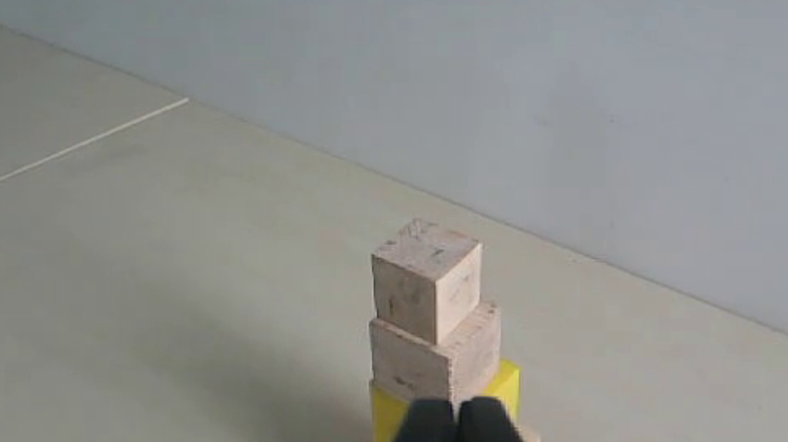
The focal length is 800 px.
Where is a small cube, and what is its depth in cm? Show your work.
Pixel: (428, 266)
Opposite edges: (375, 253), (477, 304)
Size in pixels = √((477 - 375)² + (304 - 253)²) = 114 px
Actual size ≈ 6.1 cm
Depth = focal length · actual size / size in pixels = 800 · 6.1 / 114 = 42.8 cm
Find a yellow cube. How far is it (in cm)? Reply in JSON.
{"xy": [504, 387], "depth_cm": 44.3}
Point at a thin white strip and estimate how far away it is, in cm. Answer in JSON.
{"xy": [181, 101], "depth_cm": 106.5}
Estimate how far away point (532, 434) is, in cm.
49.3
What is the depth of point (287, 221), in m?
0.829
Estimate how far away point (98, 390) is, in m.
0.633
